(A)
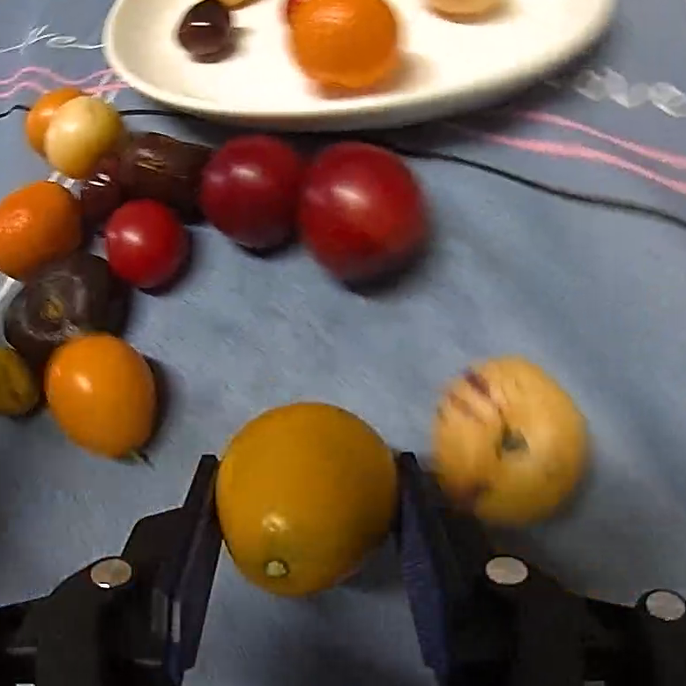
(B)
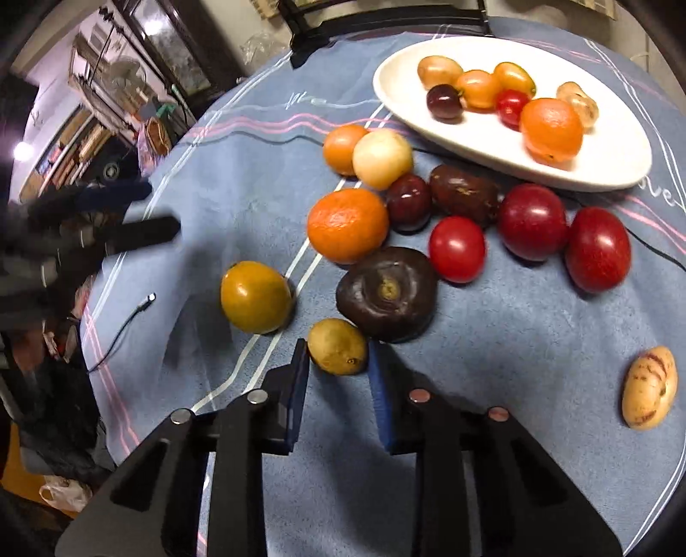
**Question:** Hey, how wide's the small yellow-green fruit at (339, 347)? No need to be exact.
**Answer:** 3 cm

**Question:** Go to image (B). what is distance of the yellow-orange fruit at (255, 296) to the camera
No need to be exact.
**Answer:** 13 cm

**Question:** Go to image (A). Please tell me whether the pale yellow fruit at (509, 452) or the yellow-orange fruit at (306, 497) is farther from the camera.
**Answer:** the pale yellow fruit

